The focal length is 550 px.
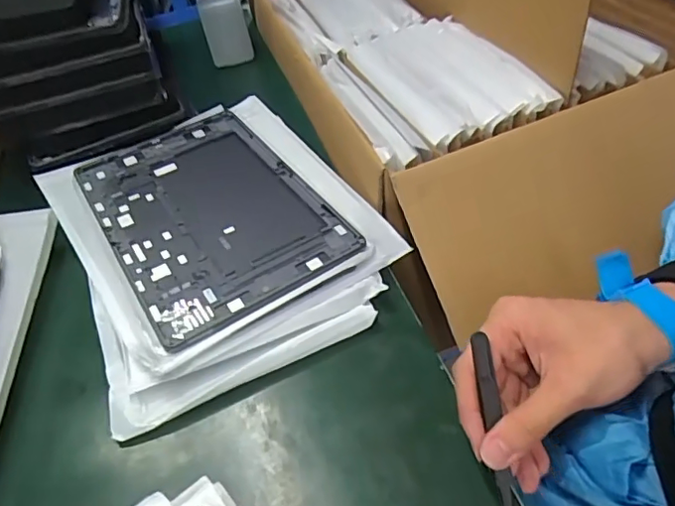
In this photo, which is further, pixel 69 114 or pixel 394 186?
pixel 69 114

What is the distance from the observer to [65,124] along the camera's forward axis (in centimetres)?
55.5

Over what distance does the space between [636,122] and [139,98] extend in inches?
17.92

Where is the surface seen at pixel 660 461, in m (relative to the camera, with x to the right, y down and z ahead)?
(0.241, 0.156, 0.413)

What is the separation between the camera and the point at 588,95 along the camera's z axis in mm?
507

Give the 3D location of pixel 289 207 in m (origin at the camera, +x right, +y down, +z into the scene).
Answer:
(-0.041, -0.039, 0.475)

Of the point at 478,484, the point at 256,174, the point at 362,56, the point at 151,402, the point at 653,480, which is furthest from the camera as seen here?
the point at 362,56

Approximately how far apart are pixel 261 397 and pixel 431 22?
1.504 ft

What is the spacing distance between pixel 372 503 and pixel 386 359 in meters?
0.099

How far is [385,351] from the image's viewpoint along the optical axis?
15.61 inches

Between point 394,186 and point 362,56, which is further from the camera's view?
point 362,56

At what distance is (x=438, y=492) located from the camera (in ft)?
1.061

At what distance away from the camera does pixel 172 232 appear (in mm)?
463

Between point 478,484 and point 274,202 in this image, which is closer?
point 478,484

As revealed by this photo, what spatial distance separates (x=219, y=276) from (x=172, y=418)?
10.8 cm

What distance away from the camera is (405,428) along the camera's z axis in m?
0.355

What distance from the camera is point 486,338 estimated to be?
0.310m

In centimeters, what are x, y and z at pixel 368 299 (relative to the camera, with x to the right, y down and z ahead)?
(2.4, 3.5, 41.7)

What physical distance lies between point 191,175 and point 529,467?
0.377 m

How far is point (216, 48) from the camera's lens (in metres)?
0.689

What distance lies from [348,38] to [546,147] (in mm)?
288

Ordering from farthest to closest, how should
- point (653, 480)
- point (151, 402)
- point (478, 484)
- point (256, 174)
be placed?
point (256, 174) → point (653, 480) → point (151, 402) → point (478, 484)

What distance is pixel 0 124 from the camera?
0.532 meters
